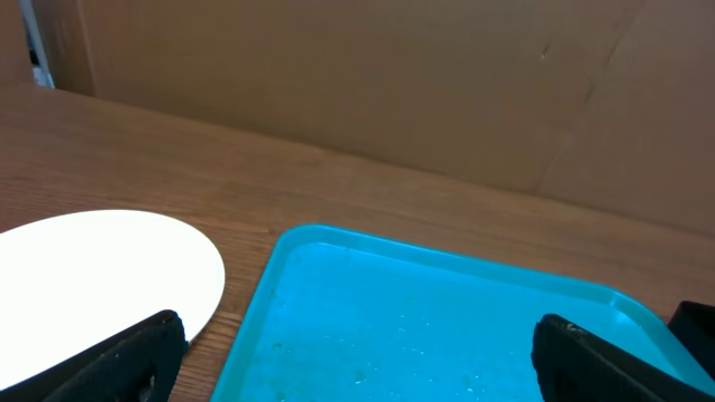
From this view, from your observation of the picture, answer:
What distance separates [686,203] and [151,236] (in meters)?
0.839

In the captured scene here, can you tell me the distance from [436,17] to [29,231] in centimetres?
52.1

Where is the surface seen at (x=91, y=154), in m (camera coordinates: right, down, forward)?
(-0.329, -0.058, 0.440)

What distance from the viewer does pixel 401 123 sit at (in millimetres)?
593

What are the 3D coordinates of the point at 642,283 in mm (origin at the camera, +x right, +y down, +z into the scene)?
(374, 107, 473)

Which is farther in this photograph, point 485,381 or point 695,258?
point 695,258

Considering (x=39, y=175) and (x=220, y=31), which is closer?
(x=39, y=175)

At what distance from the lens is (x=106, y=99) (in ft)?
1.976

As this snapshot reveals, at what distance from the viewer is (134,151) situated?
47.0cm

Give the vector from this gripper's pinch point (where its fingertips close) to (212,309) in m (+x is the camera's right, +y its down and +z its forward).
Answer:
(-0.111, 0.049, 0.182)

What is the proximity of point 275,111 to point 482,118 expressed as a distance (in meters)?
0.336

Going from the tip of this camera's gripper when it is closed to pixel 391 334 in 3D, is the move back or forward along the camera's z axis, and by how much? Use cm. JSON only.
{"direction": "forward", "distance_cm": 21.1}

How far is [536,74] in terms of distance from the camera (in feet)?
1.766

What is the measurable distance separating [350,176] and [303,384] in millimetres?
338

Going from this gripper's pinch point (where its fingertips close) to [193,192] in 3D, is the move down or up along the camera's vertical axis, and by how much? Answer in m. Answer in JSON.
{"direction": "up", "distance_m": 0.045}

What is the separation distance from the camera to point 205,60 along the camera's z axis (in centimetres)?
56.6

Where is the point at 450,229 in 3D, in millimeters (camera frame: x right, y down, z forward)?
(121, 36, 480)

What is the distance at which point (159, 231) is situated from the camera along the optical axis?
34.4 centimetres

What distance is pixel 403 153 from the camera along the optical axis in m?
0.621

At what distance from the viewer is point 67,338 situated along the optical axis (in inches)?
9.48

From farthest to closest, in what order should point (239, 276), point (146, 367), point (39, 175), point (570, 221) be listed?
point (570, 221)
point (39, 175)
point (239, 276)
point (146, 367)

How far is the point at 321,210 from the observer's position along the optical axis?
1.476 feet

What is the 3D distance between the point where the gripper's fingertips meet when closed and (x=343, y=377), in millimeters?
192

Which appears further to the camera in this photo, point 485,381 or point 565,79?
point 565,79

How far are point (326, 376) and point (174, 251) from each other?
17.9cm

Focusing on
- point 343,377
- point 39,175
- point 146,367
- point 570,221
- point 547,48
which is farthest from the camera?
point 570,221

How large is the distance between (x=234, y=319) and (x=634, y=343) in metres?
0.386
